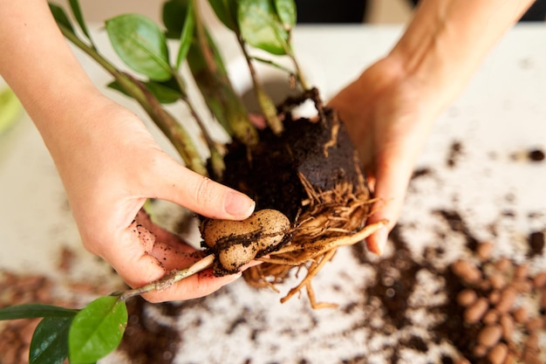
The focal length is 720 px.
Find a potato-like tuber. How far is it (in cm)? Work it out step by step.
Position in the image: (244, 237)
Edge pixels: (210, 249), (290, 223)
Size in pixels = √((290 - 210)² + (249 - 223)²) = 84 px
True size ≈ 4.8 cm
Distance = focal length × true size / size in pixels = 720 × 4.8 / 84 = 41.1 cm
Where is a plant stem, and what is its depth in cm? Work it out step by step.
Position in the image: (147, 106)
Edge pixels: (60, 24), (207, 173)
Size in pixels = √((207 - 60)² + (173 - 24)²) = 209 px
True size ≈ 13.7 cm
Distance = focal length × true size / size in pixels = 720 × 13.7 / 209 = 47.2 cm
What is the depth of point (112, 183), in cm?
38.7
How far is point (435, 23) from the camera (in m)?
0.526
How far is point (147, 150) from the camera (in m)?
0.390
